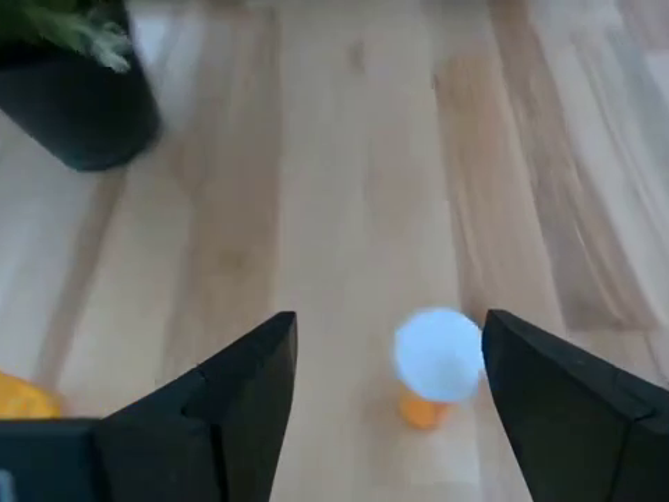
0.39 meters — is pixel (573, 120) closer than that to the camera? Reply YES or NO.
YES
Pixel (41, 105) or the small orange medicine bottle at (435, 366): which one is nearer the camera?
The small orange medicine bottle at (435, 366)
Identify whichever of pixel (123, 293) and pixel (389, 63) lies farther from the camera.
Pixel (389, 63)
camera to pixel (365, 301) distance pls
Approximately 0.206 meters
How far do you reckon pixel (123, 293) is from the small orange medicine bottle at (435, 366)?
Approximately 0.161 meters
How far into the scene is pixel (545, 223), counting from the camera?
Approximately 0.218 meters
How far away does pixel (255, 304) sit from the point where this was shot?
Approximately 0.210 meters
